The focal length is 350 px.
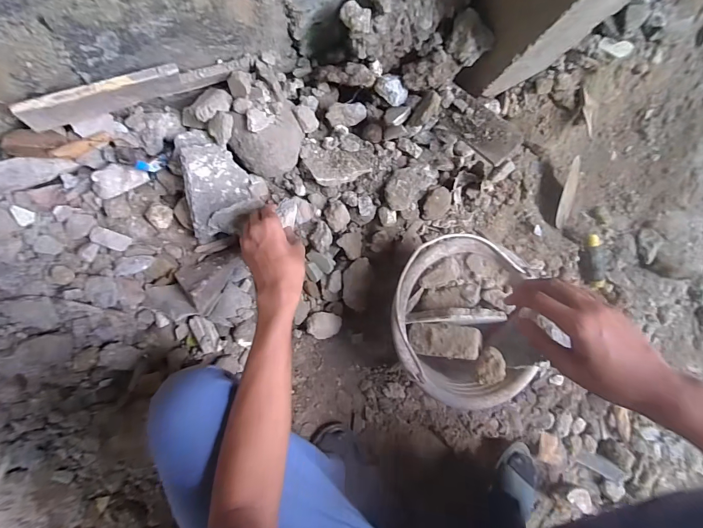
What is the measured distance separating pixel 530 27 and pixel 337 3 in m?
0.250

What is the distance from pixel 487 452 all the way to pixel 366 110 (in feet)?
2.166

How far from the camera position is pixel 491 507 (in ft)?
2.038

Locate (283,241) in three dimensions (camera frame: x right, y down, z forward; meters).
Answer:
(-0.085, -0.029, 0.441)

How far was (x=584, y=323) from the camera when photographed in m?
0.321

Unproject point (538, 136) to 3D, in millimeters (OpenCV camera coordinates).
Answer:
(334, -228, 629)

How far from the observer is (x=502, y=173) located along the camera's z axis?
2.126 feet

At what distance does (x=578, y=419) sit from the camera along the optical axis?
70.8cm

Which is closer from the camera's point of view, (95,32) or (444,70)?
(95,32)

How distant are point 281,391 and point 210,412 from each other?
80mm

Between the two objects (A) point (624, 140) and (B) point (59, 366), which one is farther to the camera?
(A) point (624, 140)

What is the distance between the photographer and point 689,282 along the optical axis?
0.718m

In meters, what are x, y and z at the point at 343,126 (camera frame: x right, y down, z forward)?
(-0.013, -0.226, 0.577)

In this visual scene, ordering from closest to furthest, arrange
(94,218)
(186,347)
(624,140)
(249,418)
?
1. (249,418)
2. (94,218)
3. (186,347)
4. (624,140)

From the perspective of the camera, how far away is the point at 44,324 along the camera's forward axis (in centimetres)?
47.7

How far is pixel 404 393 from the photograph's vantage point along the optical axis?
675mm

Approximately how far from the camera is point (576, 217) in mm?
691

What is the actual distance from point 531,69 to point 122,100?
0.604 m

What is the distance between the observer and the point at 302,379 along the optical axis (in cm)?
65.7

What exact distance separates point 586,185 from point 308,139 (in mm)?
545

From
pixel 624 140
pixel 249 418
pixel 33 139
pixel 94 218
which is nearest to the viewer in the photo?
pixel 249 418

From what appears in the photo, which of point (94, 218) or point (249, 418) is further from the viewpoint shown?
point (94, 218)

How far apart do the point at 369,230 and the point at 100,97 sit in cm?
42.2
